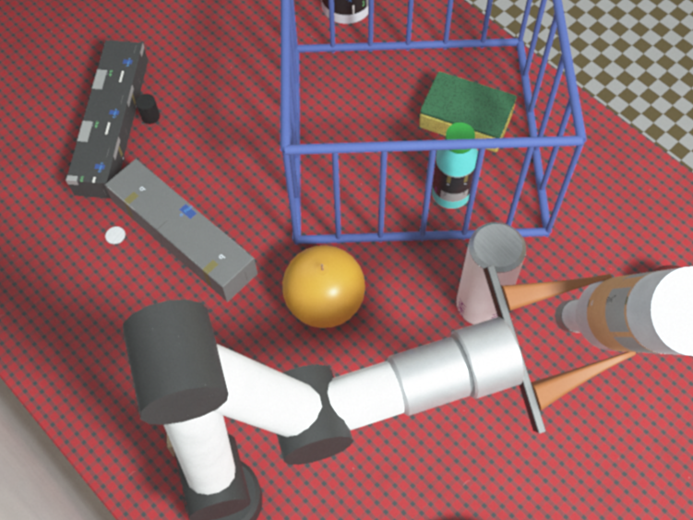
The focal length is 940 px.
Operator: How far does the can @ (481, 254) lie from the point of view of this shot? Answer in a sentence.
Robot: The can @ (481, 254) is at a depth of 86.1 centimeters.
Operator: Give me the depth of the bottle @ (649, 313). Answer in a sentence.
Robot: The camera sees the bottle @ (649, 313) at a depth of 63.4 centimeters.
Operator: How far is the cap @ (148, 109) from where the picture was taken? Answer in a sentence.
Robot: From the lens, the cap @ (148, 109) is about 107.0 centimeters away.
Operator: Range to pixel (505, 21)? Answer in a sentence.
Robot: The camera depth at pixel (505, 21) is 208.0 centimeters.
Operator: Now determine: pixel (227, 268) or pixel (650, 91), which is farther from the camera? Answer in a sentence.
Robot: In terms of distance to the camera, between pixel (227, 268) and pixel (650, 91) the larger belongs to pixel (650, 91).
